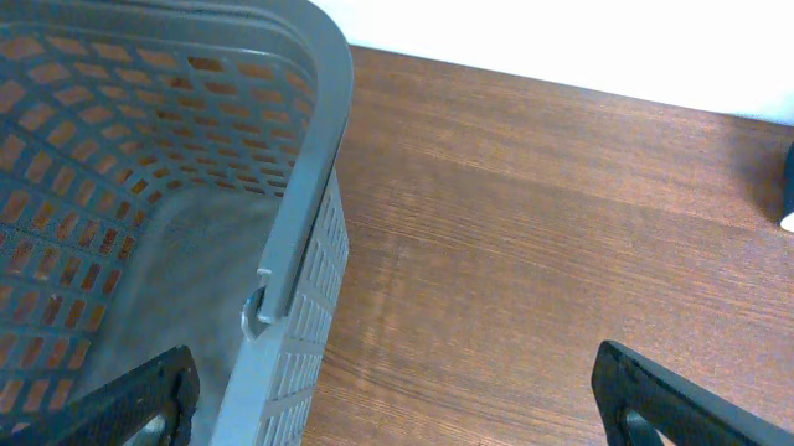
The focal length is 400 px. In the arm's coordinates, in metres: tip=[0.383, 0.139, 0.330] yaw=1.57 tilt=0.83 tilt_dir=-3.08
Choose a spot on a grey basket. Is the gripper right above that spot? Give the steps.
Grey basket: at (175, 99)
Going straight down, the gripper lands at: (421, 378)
Error right in the image ≈ -0.188 m
Error up in the image ≈ 0.203 m
Image right, in the arm's axes = (cos(yaw), sin(yaw)) = (cos(1.57), sin(1.57)) = (0.001, 1.000)
Image up, in the arm's axes = (-sin(yaw), cos(yaw)) = (-1.000, 0.001)
Move = error right × image right + error up × image up = -0.188 × (0.001, 1.000) + 0.203 × (-1.000, 0.001) = (-0.203, -0.188) m
Target = tip + move = (0.383, 0.139) + (-0.203, -0.188) = (0.180, -0.049) m
Length of the move = √((-0.203)² + (-0.188)²) = 0.277 m
Lined up (within 0.02 m)? 0.277 ≥ 0.02, so no
